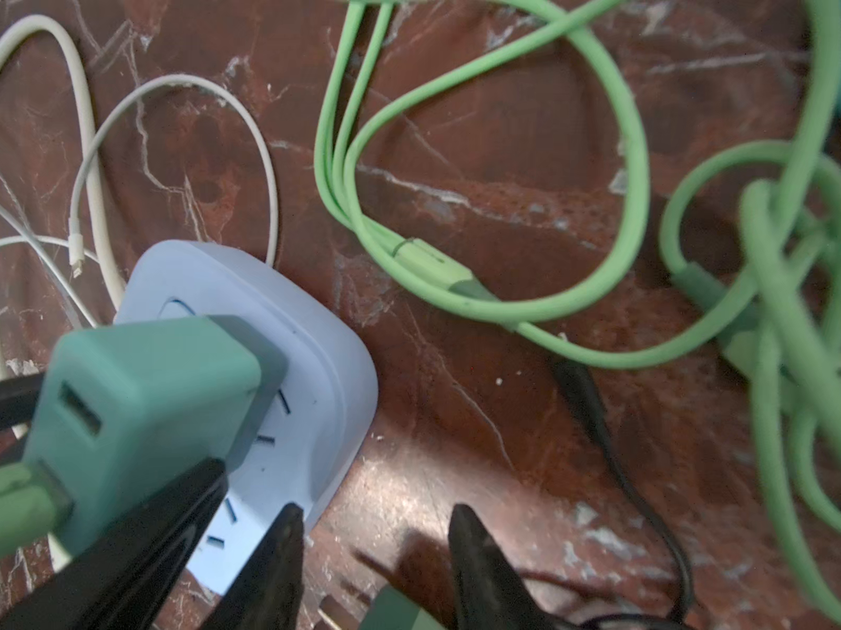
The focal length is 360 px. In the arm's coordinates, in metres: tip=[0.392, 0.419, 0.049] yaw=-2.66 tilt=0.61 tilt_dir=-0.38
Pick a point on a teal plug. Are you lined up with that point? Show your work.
Teal plug: at (159, 392)
Spot straight below the gripper: (407, 468)
Error right in the image ~ -0.022 m
Error up in the image ~ 0.038 m
Image right, in the arm's axes = (cos(yaw), sin(yaw)) = (cos(-2.66), sin(-2.66)) = (-0.886, -0.463)
Image up, in the arm's axes = (-sin(yaw), cos(yaw)) = (0.463, -0.886)
Move = error right * image right + error up * image up = -0.022 * (-0.886, -0.463) + 0.038 * (0.463, -0.886) = (0.037, -0.023) m
Target = tip + move = (0.392, 0.419) + (0.037, -0.023) = (0.429, 0.396) m
Length of the move = sqrt(0.037**2 + (-0.023)**2) = 0.044 m
Lined up (within 0.02 m)? 0.044 >= 0.02, so no
